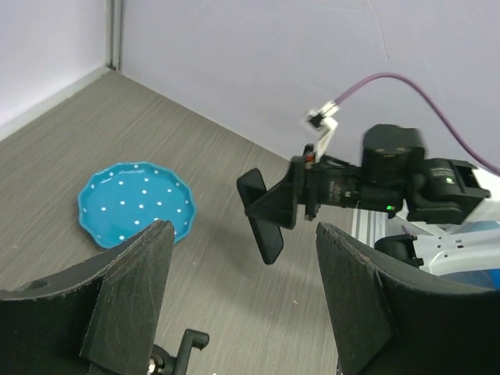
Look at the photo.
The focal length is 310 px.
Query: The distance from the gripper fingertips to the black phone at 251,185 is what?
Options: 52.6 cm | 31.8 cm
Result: 31.8 cm
